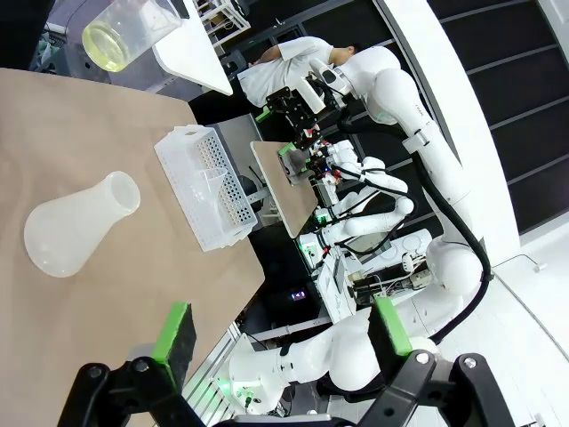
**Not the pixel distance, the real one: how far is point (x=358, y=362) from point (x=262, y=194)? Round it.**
My estimate is 125 centimetres.

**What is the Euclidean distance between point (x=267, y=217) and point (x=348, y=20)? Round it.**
approx 349 centimetres

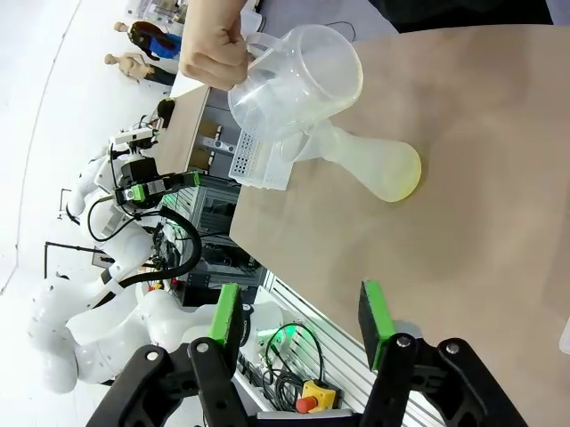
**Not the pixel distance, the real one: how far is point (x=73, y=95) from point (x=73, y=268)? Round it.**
My estimate is 235 centimetres.

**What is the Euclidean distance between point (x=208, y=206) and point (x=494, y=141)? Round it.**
approx 210 centimetres

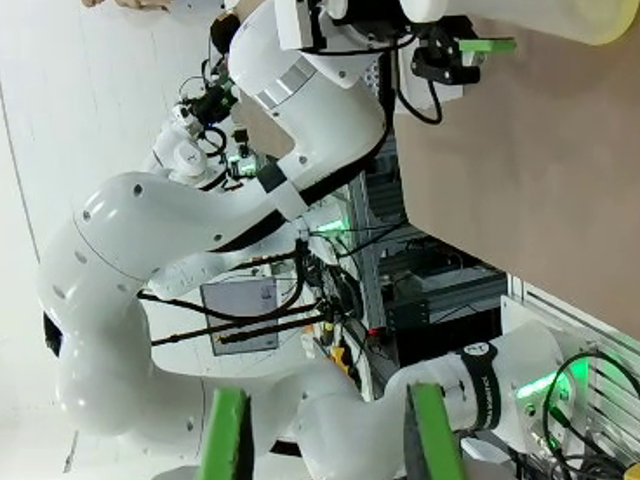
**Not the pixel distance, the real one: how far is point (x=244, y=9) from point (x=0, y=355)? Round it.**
My estimate is 356 centimetres.

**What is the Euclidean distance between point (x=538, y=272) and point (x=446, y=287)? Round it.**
approx 146 centimetres

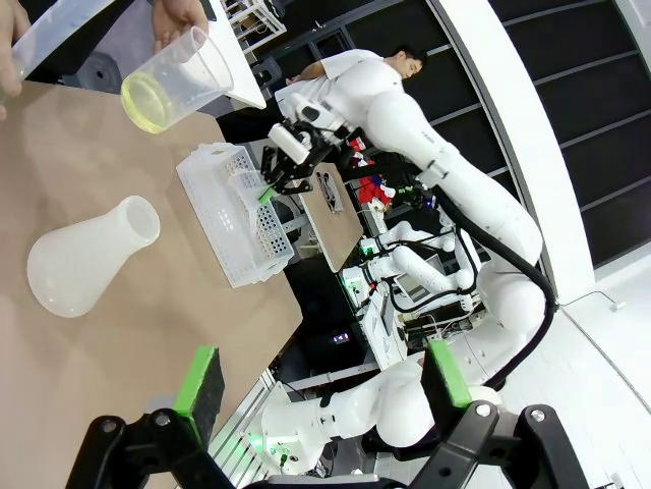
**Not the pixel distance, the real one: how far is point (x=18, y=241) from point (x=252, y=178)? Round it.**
My estimate is 58 centimetres.

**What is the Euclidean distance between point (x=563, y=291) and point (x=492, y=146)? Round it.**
approx 233 centimetres

